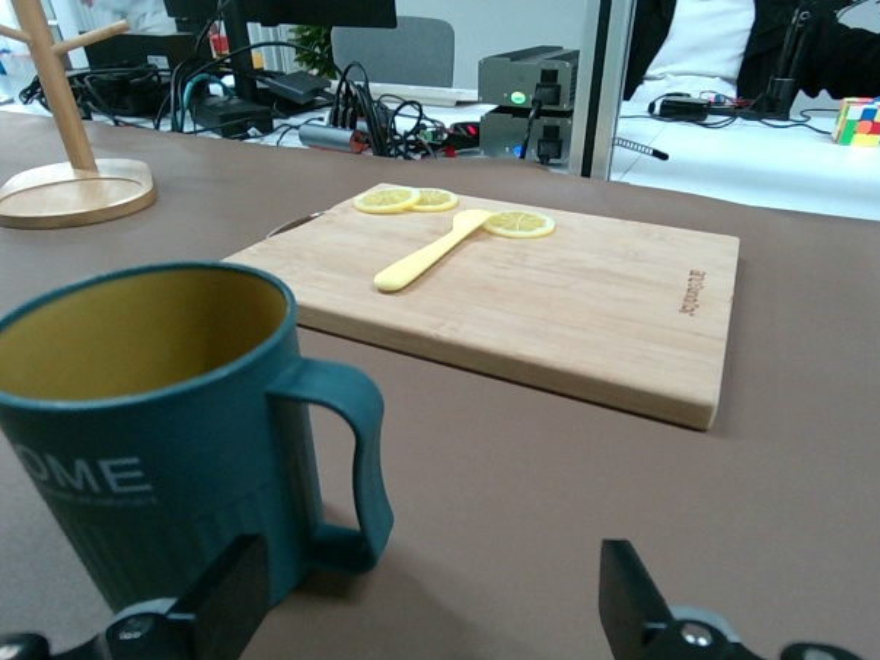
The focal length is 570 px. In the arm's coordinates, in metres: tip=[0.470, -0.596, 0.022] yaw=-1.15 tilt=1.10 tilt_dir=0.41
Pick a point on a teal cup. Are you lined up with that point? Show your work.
Teal cup: at (156, 481)
Spot straight below the gripper: (437, 633)
Gap right in the image: about -0.068 m
Gap up in the image: about -0.005 m (as if seen from straight overhead; perspective puts the point's pixel above the landing spot)
Image right, in the arm's axes = (cos(yaw), sin(yaw)) = (cos(-1.15), sin(-1.15)) = (0.408, -0.913)
Image up, in the arm's axes = (-sin(yaw), cos(yaw)) = (0.913, 0.408)
Move = gap right * image right + gap up * image up = -0.068 * (0.408, -0.913) + (-0.005) * (0.913, 0.408) = (-0.032, 0.060) m
Goal = tip + move = (0.470, -0.596) + (-0.032, 0.060) = (0.438, -0.536) m
Length of the move = sqrt((-0.032)^2 + 0.060^2) = 0.068 m
Lined up (within 0.02 m)? 0.068 >= 0.02, so no
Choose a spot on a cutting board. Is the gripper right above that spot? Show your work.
Cutting board: at (606, 312)
Spot straight below the gripper: (437, 633)
Gap right in the image: about 0.092 m
Gap up in the image: about 0.189 m
Image right, in the arm's axes = (cos(yaw), sin(yaw)) = (cos(-1.15), sin(-1.15)) = (0.408, -0.913)
Image up, in the arm's axes = (-sin(yaw), cos(yaw)) = (0.913, 0.408)
Move = gap right * image right + gap up * image up = 0.092 * (0.408, -0.913) + 0.189 * (0.913, 0.408) = (0.210, -0.007) m
Goal = tip + move = (0.470, -0.596) + (0.210, -0.007) = (0.680, -0.603) m
Length of the move = sqrt(0.210^2 + (-0.007)^2) = 0.210 m
Lined up (within 0.02 m)? 0.210 >= 0.02, so no
